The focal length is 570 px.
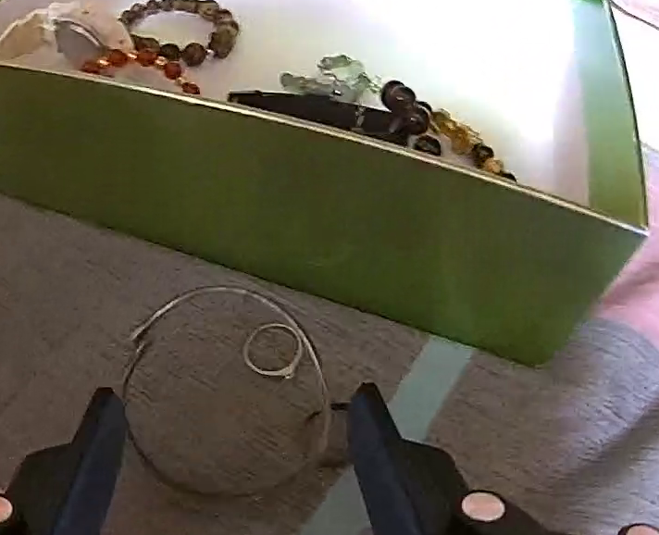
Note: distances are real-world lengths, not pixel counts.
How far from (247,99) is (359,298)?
82 millimetres

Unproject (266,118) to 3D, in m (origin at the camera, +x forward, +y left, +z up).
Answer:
(0.129, 0.014, 0.035)

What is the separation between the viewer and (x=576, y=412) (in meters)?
0.169

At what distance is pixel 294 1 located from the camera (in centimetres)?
28.8

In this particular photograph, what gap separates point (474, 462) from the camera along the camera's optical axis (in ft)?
0.522

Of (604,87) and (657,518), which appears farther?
(604,87)

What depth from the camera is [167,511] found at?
0.143 metres

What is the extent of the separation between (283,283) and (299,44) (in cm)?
14.0

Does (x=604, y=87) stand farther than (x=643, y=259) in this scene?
No

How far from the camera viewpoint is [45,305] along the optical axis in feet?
0.571

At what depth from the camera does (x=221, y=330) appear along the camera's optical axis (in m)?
0.176

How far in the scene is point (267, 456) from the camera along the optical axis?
155 mm

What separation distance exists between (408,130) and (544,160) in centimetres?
8.0

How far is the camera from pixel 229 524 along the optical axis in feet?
0.469

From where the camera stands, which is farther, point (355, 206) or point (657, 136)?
point (657, 136)

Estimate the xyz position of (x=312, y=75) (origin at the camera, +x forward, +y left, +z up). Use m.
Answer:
(0.251, 0.006, 0.087)

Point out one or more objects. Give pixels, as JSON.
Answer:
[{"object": "thin silver bangle", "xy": [225, 384]}, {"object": "small ring", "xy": [275, 349]}]

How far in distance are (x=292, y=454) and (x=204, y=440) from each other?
0.084 feet
